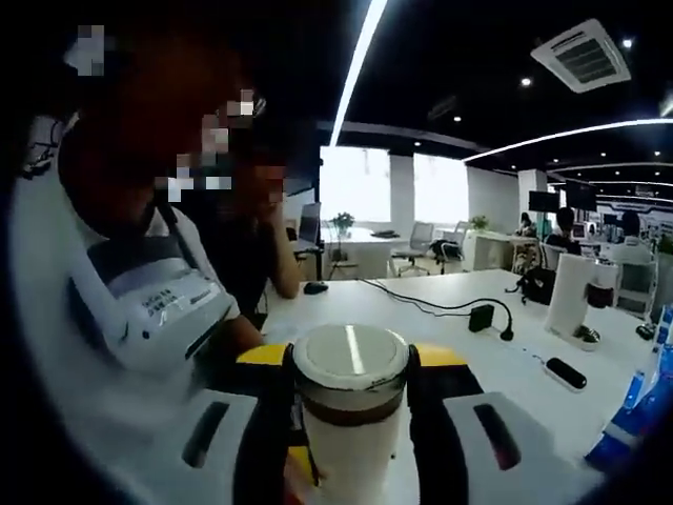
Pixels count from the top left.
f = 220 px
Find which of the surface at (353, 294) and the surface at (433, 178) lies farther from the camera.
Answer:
the surface at (433, 178)
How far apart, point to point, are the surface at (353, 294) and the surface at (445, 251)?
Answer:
2.45 m
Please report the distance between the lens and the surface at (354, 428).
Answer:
0.08 m
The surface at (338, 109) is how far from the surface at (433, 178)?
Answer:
3.13 m
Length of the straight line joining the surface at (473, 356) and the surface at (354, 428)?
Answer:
0.42 m
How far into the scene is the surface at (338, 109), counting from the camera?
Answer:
3.12 m
